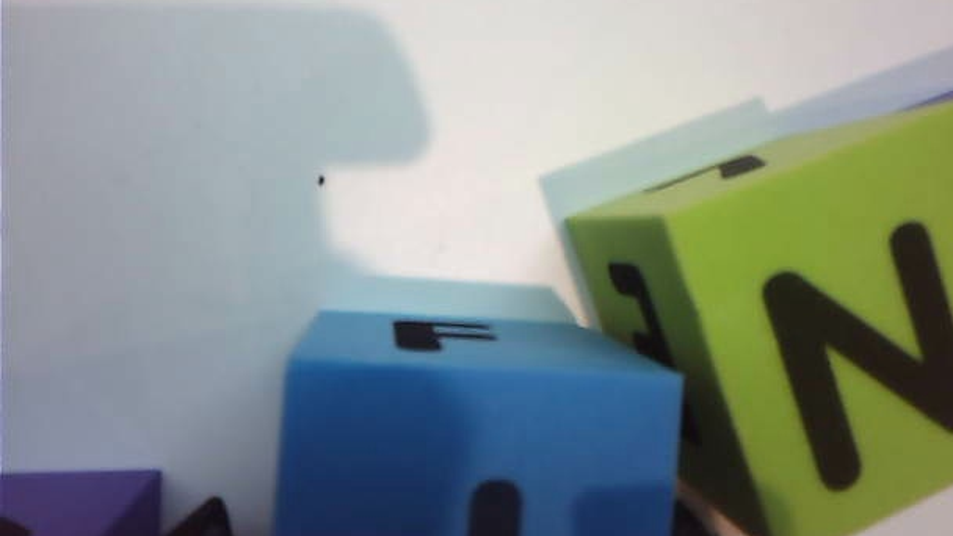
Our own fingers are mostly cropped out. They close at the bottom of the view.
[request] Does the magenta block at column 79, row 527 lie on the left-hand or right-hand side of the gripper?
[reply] Easy: left.
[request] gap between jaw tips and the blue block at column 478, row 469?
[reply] I'd put it at 1.3 centimetres.
